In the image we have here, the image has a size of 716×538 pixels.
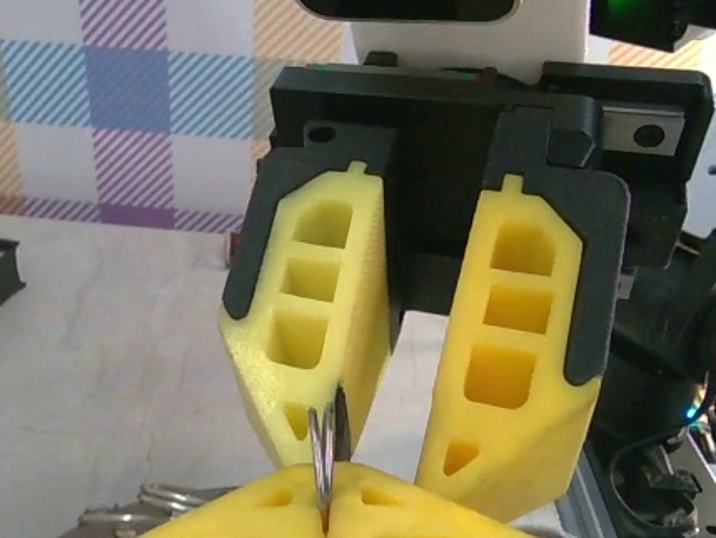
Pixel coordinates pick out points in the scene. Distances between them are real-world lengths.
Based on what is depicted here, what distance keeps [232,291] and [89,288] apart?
0.48 m

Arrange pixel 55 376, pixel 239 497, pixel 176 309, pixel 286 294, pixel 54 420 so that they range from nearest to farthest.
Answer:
1. pixel 239 497
2. pixel 286 294
3. pixel 54 420
4. pixel 55 376
5. pixel 176 309

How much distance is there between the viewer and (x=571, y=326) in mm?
109

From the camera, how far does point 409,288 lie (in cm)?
17.4

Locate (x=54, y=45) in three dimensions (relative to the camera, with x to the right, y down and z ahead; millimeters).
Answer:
(-315, -231, 655)

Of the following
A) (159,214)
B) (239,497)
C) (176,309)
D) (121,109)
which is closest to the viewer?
(239,497)

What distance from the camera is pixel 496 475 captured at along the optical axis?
0.10 metres

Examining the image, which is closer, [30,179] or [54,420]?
[54,420]

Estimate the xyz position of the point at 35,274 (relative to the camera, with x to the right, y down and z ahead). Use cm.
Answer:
(-28.5, 0.5, 56.3)

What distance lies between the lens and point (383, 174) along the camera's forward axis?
0.13 m

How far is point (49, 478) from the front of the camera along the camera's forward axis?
37.2cm

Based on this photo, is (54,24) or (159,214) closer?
(54,24)

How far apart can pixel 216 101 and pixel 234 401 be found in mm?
361

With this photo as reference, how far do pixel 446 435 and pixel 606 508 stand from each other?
0.34m

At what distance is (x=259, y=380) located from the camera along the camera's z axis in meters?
0.11

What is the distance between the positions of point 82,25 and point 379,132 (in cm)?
62.3

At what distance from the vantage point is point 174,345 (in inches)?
19.48

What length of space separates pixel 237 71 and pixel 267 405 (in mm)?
607

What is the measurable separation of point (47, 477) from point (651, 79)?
1.226 ft

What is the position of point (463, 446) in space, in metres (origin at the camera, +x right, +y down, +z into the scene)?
(0.016, 0.028, 0.105)

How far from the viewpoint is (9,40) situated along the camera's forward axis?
0.65 meters

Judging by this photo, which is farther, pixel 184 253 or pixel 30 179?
pixel 30 179

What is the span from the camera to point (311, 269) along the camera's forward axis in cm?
12.3
